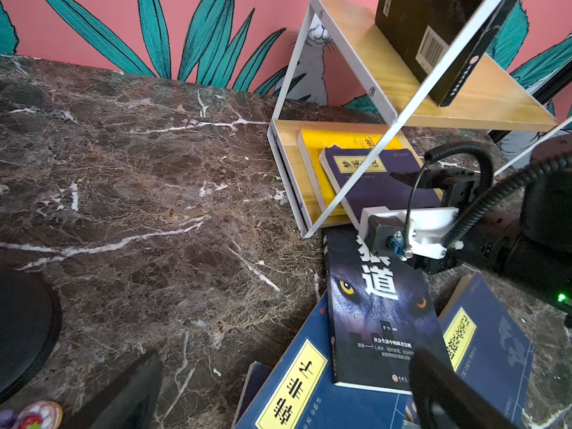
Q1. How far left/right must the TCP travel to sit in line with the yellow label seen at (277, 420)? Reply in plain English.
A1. Approximately 4 millimetres left.

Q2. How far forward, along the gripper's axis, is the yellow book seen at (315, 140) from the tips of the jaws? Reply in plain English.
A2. 353 millimetres along the approach axis.

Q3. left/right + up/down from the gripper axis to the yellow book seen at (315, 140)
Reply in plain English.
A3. Shift it 55 millimetres right and 10 millimetres up.

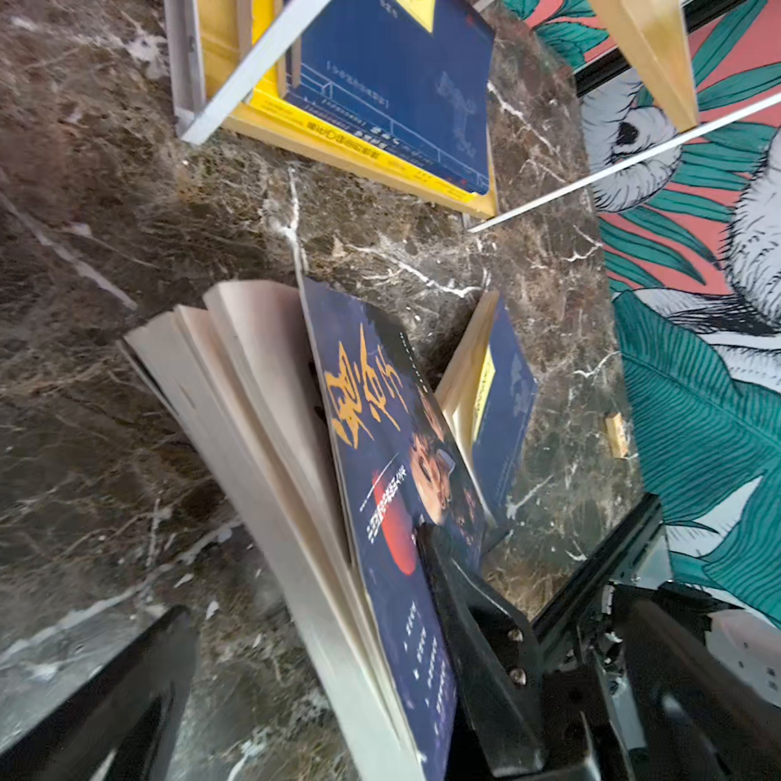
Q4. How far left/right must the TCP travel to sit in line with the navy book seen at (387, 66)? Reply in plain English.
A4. Approximately 8 millimetres left.

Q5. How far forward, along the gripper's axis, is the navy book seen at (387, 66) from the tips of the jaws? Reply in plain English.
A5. 287 millimetres along the approach axis.

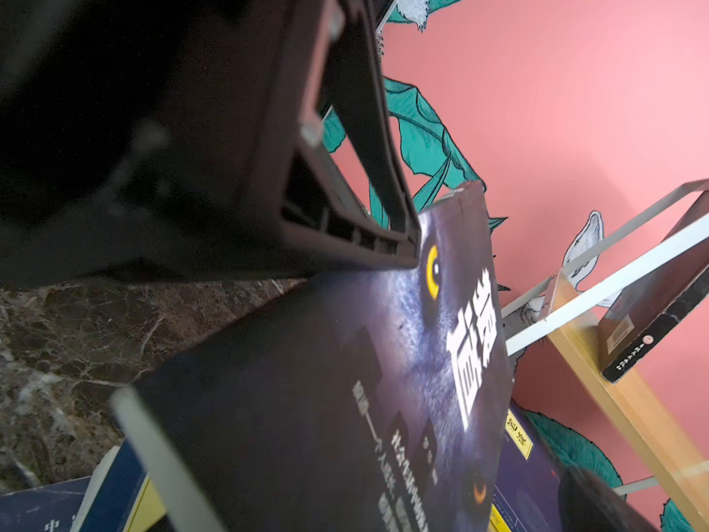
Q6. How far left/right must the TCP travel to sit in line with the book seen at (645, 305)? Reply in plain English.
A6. Approximately 206 millimetres right.

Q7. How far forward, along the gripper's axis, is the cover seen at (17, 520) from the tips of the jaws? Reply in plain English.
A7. 34 millimetres along the approach axis.

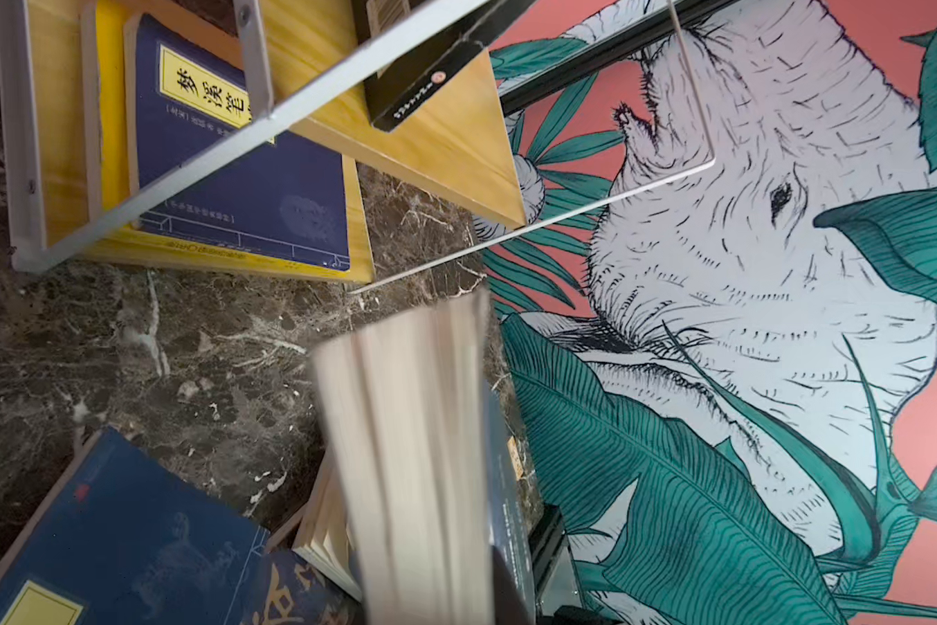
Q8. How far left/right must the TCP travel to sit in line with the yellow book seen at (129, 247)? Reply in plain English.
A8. Approximately 181 millimetres left.

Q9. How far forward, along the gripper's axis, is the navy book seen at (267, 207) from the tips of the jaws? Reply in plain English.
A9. 292 millimetres along the approach axis.

